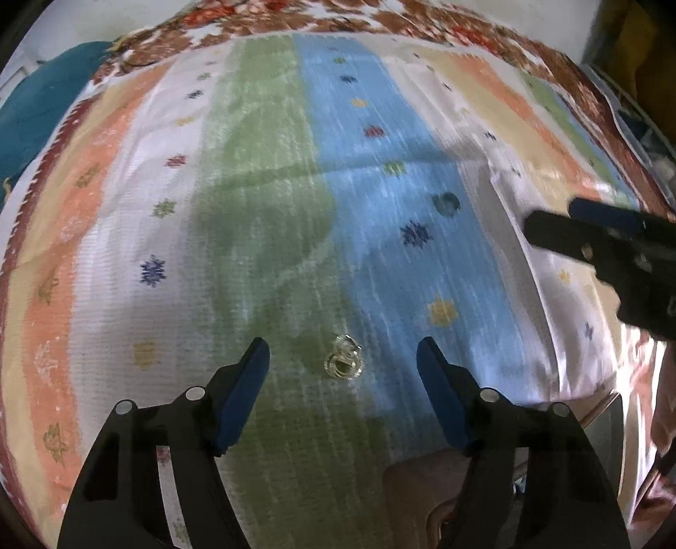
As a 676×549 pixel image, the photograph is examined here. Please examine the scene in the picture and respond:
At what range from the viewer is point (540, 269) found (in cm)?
17.5

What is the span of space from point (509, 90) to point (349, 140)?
42.2 centimetres

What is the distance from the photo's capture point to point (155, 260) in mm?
156

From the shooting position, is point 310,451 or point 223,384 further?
point 310,451

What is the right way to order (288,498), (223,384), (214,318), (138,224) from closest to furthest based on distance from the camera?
(223,384)
(288,498)
(214,318)
(138,224)

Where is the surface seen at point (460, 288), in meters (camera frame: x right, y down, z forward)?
(0.083, 0.009, 0.167)

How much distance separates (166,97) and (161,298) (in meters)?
0.287

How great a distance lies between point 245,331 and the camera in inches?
5.72

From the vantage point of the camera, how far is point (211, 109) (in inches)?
8.88

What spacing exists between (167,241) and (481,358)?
0.229 meters

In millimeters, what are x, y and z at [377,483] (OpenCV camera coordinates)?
(21, 115, 113)

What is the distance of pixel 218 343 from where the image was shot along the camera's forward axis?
0.458ft

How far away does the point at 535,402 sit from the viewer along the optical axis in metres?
0.136

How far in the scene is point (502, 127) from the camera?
25.6 cm

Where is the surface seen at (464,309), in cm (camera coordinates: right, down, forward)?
(8.4, 2.3, 16.2)

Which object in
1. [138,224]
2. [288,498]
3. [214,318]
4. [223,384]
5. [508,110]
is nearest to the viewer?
[223,384]

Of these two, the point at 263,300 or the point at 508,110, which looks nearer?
the point at 263,300

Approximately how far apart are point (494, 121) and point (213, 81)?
36.6 centimetres

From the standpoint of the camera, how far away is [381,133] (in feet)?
0.733

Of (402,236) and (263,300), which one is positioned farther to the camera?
(402,236)

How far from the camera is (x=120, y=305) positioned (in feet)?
0.454

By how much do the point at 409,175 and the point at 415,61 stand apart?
0.946ft

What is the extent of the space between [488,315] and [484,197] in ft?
0.341
